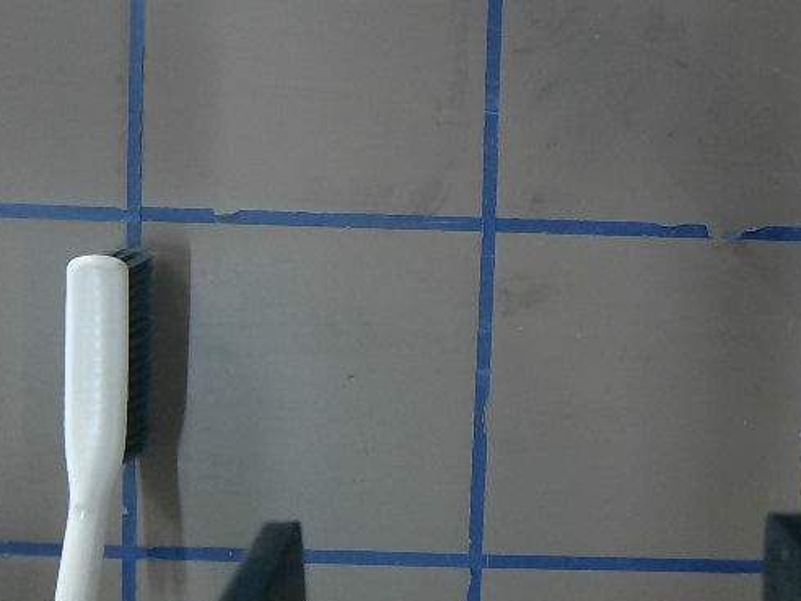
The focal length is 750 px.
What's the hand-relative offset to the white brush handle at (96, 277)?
Left 246 mm, up 19 mm and forward 308 mm
